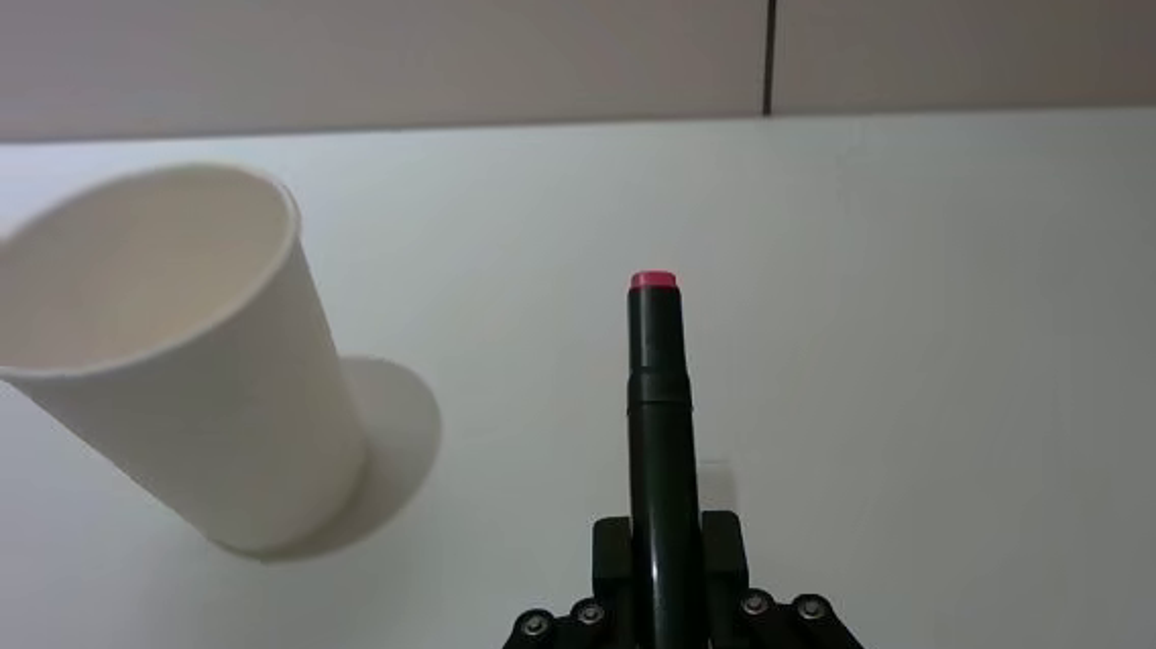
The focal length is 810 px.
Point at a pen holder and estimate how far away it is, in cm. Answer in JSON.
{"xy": [194, 365], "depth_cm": 19.2}
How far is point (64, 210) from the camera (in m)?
0.217
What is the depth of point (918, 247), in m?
0.369
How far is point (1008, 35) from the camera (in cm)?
42.0
